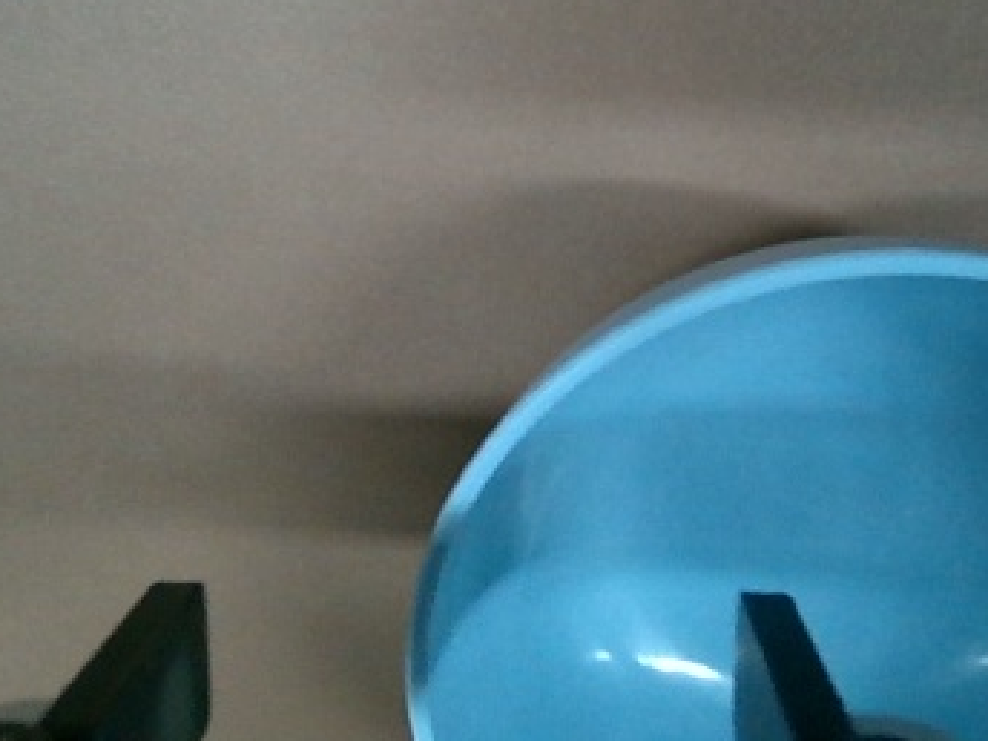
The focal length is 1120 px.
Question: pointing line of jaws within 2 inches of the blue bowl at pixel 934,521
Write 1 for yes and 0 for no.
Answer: 0

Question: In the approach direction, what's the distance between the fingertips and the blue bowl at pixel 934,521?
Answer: In the gripper's forward direction, the gap from the tips to the blue bowl at pixel 934,521 measures 4.3 centimetres.

